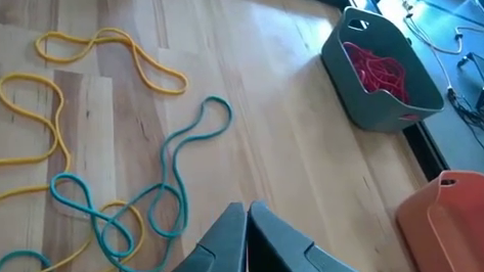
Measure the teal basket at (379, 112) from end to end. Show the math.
Real size ~ 15.3 cm
Endpoints: (341, 18), (407, 126)
Apparent size = sqrt((407 - 341)**2 + (126 - 18)**2) = 127 px
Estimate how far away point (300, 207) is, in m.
0.293
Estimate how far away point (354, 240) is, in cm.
29.9
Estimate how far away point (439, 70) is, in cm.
274.6
